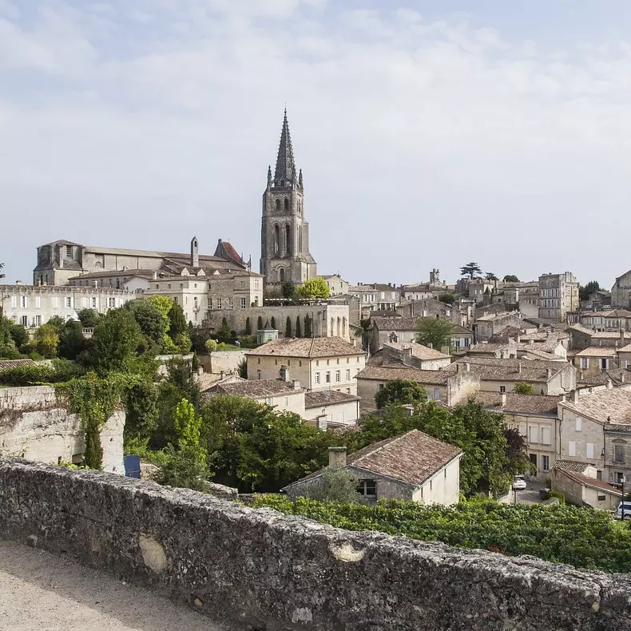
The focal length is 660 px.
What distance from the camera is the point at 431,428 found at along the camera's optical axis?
27.7m

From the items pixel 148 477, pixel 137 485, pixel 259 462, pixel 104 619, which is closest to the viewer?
pixel 104 619

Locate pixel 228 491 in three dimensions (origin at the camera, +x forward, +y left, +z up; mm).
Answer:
(11281, 1471, -2990)

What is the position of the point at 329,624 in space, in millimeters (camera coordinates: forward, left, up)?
(5711, -120, -2653)

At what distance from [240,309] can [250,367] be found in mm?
24852

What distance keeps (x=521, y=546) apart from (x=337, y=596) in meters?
8.22

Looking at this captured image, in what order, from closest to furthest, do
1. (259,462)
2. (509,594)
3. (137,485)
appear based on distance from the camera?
1. (509,594)
2. (137,485)
3. (259,462)

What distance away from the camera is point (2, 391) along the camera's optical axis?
685 inches

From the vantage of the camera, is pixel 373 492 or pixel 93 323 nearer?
pixel 373 492

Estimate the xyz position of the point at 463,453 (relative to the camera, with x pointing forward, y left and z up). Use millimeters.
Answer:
(25031, -5581, -5190)

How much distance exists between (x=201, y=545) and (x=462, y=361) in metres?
48.6

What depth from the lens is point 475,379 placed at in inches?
1796

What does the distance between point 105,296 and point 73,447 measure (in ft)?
176

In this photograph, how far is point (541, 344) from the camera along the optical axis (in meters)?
66.8

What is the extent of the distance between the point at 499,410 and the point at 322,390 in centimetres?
1351

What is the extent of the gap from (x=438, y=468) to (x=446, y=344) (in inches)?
2048

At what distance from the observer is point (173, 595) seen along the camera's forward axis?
6.59 m

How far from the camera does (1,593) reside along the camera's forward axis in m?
6.65

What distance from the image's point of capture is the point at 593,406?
122 feet

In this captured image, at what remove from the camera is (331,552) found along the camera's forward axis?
5.75 metres

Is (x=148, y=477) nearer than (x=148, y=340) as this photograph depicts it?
Yes

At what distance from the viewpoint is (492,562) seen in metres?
5.23

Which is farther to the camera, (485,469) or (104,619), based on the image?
(485,469)
